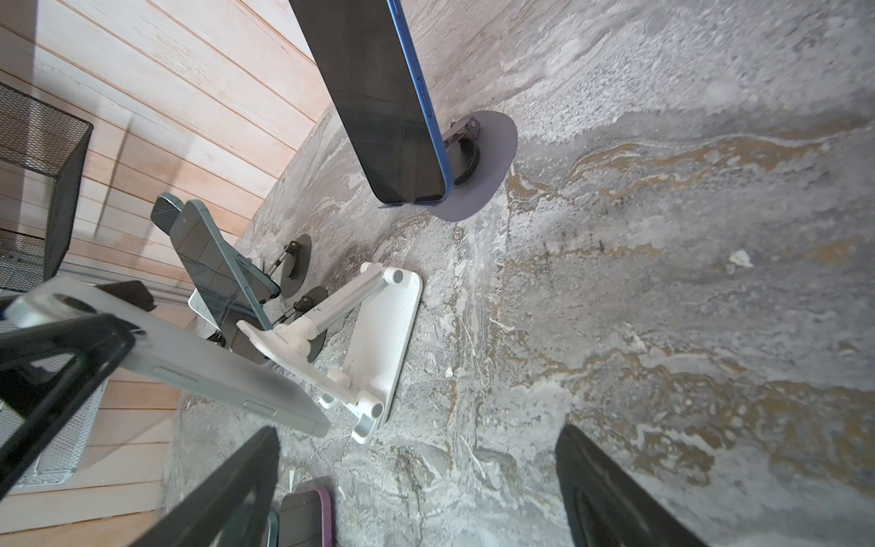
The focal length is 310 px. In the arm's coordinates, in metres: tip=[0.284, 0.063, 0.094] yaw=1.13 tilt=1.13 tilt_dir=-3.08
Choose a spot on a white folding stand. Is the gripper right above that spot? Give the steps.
White folding stand: pixel (362, 379)
Spot straight below the gripper: (536, 434)
Gap right in the picture ≈ -0.131 m
Gap up in the picture ≈ 0.034 m
Picture right, in the arm's axes = (cos(yaw), sin(yaw)) = (cos(1.13), sin(1.13)) = (0.427, 0.904)
Picture up, in the arm's axes = (-sin(yaw), cos(yaw)) = (-0.904, 0.427)
Move = gap right × picture right + gap up × picture up = -0.131 × (0.427, 0.904) + 0.034 × (-0.904, 0.427) = (-0.087, -0.104) m
New position = tip + move = (0.284, 0.063) + (-0.087, -0.104) = (0.197, -0.041) m
Distance to move = √((-0.087)² + (-0.104)²) = 0.136 m
Lined up (within 0.02 m)? 0.136 ≥ 0.02, so no
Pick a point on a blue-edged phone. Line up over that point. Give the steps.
Blue-edged phone: pixel (357, 33)
Spot straight below the gripper: (536, 434)
Gap right in the picture ≈ -0.006 m
Gap up in the picture ≈ 0.167 m
Picture right, in the arm's axes = (cos(yaw), sin(yaw)) = (cos(1.13), sin(1.13)) = (0.427, 0.904)
Picture up, in the arm's axes = (-sin(yaw), cos(yaw)) = (-0.904, 0.427)
Move = gap right × picture right + gap up × picture up = -0.006 × (0.427, 0.904) + 0.167 × (-0.904, 0.427) = (-0.154, 0.066) m
New position = tip + move = (0.284, 0.063) + (-0.154, 0.066) = (0.130, 0.129) m
Distance to move = √((-0.154)² + 0.066²) = 0.168 m
Already lined up (within 0.02 m)? 0.168 ≥ 0.02, so no
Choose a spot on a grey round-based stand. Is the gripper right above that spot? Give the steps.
Grey round-based stand: pixel (296, 265)
Spot straight below the gripper: (536, 434)
Gap right in the picture ≈ -0.291 m
Gap up in the picture ≈ 0.182 m
Picture right, in the arm's axes = (cos(yaw), sin(yaw)) = (cos(1.13), sin(1.13)) = (0.427, 0.904)
Picture up, in the arm's axes = (-sin(yaw), cos(yaw)) = (-0.904, 0.427)
Move = gap right × picture right + gap up × picture up = -0.291 × (0.427, 0.904) + 0.182 × (-0.904, 0.427) = (-0.289, -0.185) m
New position = tip + move = (0.284, 0.063) + (-0.289, -0.185) = (-0.005, -0.122) m
Distance to move = √((-0.289)² + (-0.185)²) = 0.343 m
Lined up (within 0.02 m)? 0.343 ≥ 0.02, so no
